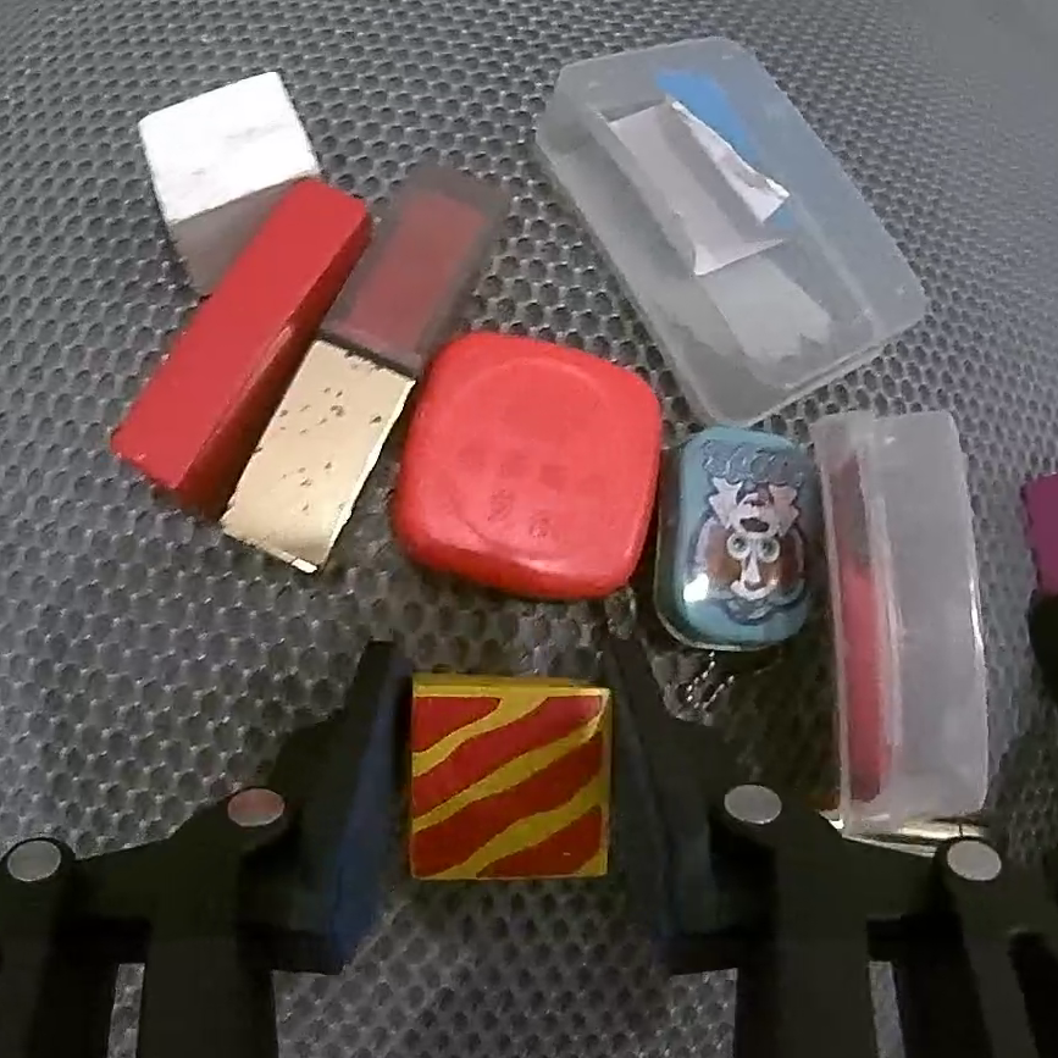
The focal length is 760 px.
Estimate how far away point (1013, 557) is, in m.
0.185
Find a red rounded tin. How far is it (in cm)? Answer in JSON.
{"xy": [525, 463], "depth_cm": 14.4}
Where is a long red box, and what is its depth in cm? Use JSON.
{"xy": [242, 331], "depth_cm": 13.5}
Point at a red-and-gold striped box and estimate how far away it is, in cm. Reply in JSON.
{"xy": [507, 779], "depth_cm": 10.8}
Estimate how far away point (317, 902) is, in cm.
6.6
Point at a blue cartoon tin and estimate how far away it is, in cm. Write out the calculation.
Position in the image: (740, 542)
Endpoints: (730, 652), (740, 428)
Size in pixels = sqrt((740 - 730)^2 + (652 - 428)^2) = 224 px
Physical size ≈ 4.8 cm
Depth = focal length * physical size / size in pixels = 760 * 4.8 / 224 = 16.3 cm
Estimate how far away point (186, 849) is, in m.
0.069
